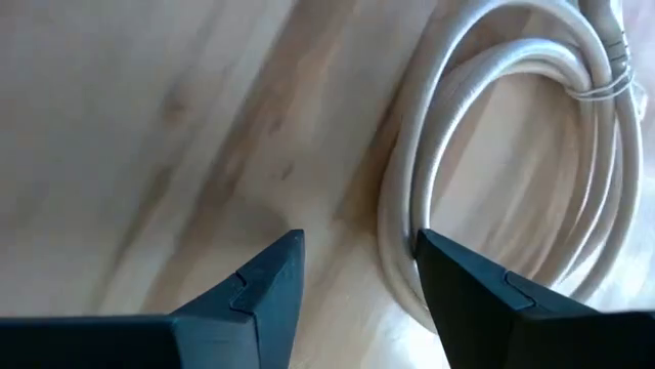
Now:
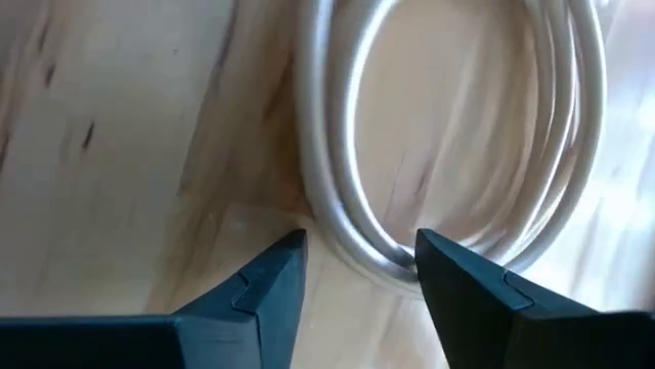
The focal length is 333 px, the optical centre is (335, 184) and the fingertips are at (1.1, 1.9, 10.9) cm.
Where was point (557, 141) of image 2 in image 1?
[594, 207]
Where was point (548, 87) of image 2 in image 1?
[586, 172]
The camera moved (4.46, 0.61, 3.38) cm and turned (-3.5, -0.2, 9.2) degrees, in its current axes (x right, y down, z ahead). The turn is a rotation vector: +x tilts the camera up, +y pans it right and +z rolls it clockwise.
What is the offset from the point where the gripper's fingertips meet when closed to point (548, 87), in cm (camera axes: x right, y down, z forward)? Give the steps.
Match in image 1: (586, 172)
Lens distortion: small, but there's too little parallax to triangulate reliably
Depth ≈ 13.9 cm
Right of the camera = (x - centre x) * depth / focal length = (548 - 335) * 13.9 / 333 = 8.9 cm
Down from the camera = (y - centre y) * depth / focal length = (87 - 184) * 13.9 / 333 = -4.0 cm
From the fingertips = (right, down, depth) - fingertips = (8.9, -4.0, 13.9) - (1.1, 1.9, 10.9) = (7.8, -5.9, 3.0) cm
Between the fingers? no
